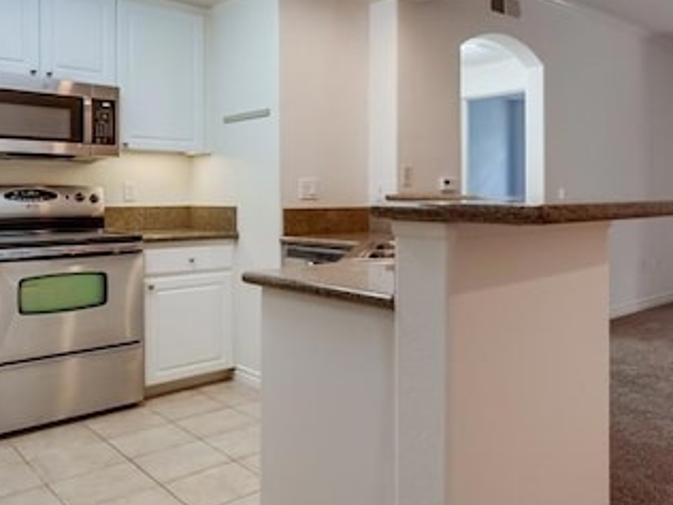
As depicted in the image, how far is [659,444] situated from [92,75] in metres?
3.54

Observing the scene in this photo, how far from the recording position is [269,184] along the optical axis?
3.65m

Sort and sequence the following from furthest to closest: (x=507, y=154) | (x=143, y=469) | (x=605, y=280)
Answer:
(x=507, y=154)
(x=143, y=469)
(x=605, y=280)

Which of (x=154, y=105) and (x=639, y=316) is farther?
(x=639, y=316)

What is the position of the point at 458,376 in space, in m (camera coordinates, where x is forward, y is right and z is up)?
(1.31, 0.27, -0.26)

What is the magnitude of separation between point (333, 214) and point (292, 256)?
44 cm

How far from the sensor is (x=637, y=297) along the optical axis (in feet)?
17.9

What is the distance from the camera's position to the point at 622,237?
5175mm

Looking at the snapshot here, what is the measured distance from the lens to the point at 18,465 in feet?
9.86

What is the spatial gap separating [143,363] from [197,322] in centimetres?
36

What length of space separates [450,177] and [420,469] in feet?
9.80

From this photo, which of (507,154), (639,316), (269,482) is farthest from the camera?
(507,154)

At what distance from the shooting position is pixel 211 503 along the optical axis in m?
2.50

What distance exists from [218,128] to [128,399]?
1664 mm

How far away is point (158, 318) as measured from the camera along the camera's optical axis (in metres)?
3.74

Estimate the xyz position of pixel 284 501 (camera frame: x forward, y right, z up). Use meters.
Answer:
(1.89, -0.13, -0.70)

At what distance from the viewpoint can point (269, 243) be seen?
3.68 m

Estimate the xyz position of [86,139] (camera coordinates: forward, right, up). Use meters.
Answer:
(3.64, -1.36, 0.65)

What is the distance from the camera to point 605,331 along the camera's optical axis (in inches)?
64.1

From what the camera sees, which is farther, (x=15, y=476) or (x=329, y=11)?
(x=329, y=11)

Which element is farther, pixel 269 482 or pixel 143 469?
pixel 143 469

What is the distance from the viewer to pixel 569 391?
155 cm

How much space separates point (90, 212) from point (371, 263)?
2298 mm
